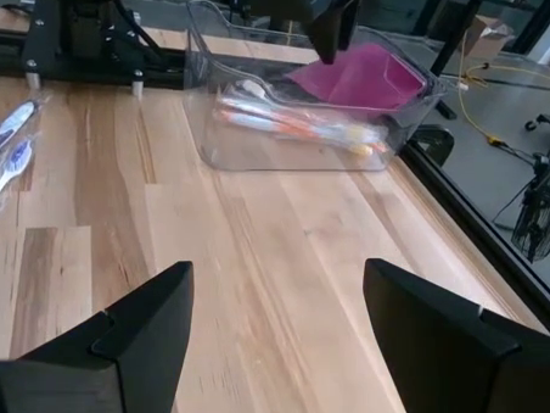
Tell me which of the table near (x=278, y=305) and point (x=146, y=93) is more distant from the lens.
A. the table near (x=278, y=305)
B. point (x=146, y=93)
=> B. point (x=146, y=93)
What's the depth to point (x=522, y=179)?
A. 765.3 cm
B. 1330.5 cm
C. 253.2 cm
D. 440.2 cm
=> C. 253.2 cm
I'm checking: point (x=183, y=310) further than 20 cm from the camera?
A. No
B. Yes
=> A. No
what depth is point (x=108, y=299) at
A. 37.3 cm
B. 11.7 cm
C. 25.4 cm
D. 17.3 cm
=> C. 25.4 cm
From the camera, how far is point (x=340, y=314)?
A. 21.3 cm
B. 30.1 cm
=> B. 30.1 cm
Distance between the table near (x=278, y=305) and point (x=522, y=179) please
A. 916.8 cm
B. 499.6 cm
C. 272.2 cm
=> C. 272.2 cm
